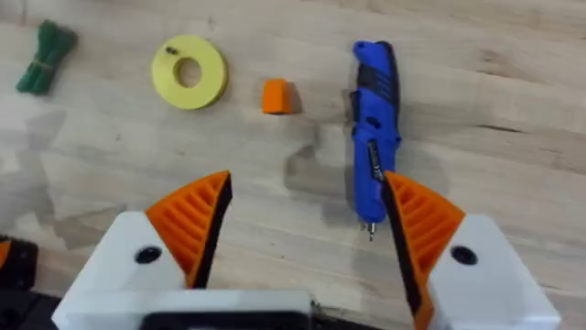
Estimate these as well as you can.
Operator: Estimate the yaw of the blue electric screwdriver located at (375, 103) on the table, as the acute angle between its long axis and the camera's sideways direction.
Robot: About 87 degrees.
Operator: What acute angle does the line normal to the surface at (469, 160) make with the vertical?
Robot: About 0 degrees.
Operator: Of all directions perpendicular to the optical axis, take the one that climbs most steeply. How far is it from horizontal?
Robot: About 9 degrees.
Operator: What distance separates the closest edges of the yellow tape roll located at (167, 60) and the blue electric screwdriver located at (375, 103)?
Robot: About 0.15 metres.
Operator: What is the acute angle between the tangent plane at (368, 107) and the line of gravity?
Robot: About 73 degrees.
